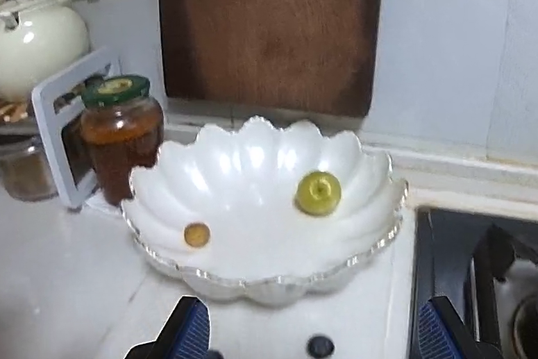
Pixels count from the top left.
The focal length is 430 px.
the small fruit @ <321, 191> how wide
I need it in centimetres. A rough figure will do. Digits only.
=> 5
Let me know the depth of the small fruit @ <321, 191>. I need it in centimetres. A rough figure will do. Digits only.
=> 45
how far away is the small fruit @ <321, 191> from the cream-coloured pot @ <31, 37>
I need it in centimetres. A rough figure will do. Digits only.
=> 39
